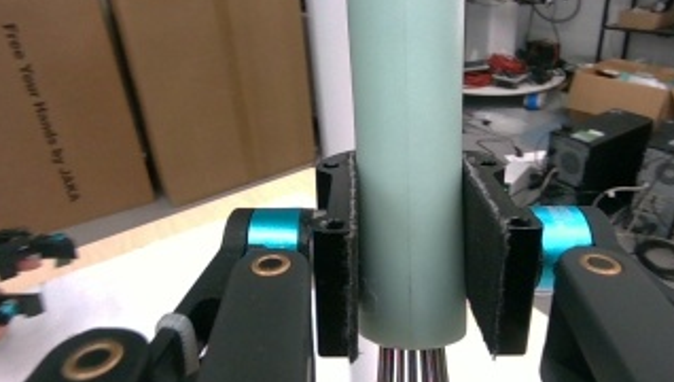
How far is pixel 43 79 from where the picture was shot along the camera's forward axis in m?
1.761

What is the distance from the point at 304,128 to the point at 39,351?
74.18 inches

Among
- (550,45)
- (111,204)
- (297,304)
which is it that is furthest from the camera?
(550,45)

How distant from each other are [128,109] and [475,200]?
6.889 ft

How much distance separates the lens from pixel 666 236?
1562mm

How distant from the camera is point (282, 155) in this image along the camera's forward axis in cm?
232.8

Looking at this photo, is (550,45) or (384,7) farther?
(550,45)

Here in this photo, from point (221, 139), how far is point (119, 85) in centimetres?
46.4

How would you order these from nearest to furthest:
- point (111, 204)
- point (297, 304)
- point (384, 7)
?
point (297, 304), point (384, 7), point (111, 204)

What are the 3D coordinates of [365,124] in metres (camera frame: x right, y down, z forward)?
(0.006, -0.013, 0.092)

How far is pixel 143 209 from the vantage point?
6.947ft

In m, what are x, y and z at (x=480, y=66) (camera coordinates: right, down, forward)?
(0.936, -0.810, 2.937)

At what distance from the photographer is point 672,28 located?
8.279ft

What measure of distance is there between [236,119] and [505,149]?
135.1 centimetres

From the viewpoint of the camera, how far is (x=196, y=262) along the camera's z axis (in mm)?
644

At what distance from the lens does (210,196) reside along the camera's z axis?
86.33 inches

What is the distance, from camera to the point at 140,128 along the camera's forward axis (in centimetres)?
208.7

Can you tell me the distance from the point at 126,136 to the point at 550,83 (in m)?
2.457

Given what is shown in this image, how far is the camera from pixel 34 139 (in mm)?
1818

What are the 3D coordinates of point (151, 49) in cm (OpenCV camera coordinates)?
(-73.5, -56.2, 184.2)

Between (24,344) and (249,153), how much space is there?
5.653 feet

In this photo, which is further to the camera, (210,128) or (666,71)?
(666,71)

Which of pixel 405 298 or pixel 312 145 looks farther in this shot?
pixel 312 145
